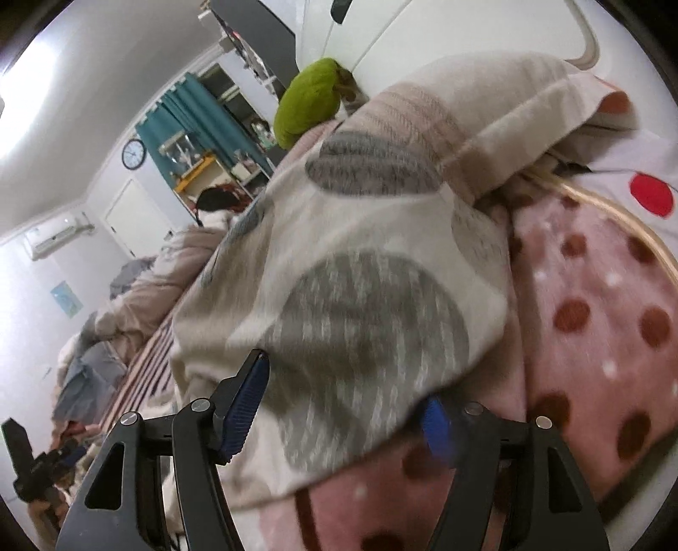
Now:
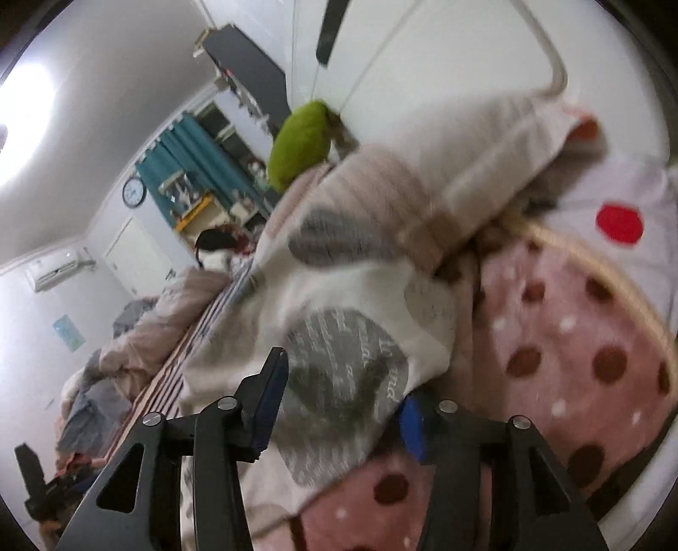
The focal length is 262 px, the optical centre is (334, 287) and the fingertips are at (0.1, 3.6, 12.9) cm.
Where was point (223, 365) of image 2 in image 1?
[220, 314]
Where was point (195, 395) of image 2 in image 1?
[187, 351]
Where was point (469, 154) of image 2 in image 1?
[504, 101]
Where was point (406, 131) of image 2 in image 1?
[435, 72]
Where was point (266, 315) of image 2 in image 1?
[274, 253]
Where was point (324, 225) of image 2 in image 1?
[348, 146]
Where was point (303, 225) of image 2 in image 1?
[322, 148]
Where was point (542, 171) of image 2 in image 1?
[575, 132]
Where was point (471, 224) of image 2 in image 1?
[506, 170]
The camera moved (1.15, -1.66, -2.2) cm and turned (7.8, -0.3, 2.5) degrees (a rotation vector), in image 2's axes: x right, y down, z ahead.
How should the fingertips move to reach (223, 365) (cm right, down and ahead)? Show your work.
Same point in image 1: (220, 314)
Lens distortion: too large to triangulate
Depth ≈ 15.2 cm
Right of the camera ≈ -7.2 cm
Down from the camera ≈ 5.0 cm
Offset = (right, down, depth) − fingertips = (-7.2, 5.0, 15.2) − (0.1, 3.6, 12.9) = (-7.3, 1.4, 2.3) cm
Is that point where the fingertips would close? no
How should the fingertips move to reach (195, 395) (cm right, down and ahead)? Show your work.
Same point in image 1: (187, 351)
Lens distortion: too large to triangulate
Depth ≈ 15.5 cm
Right of the camera ≈ -9.9 cm
Down from the camera ≈ 7.7 cm
Offset = (right, down, depth) − fingertips = (-9.9, 7.7, 15.5) − (0.1, 3.6, 12.9) = (-10.0, 4.1, 2.6) cm
Is that point where the fingertips would close? no
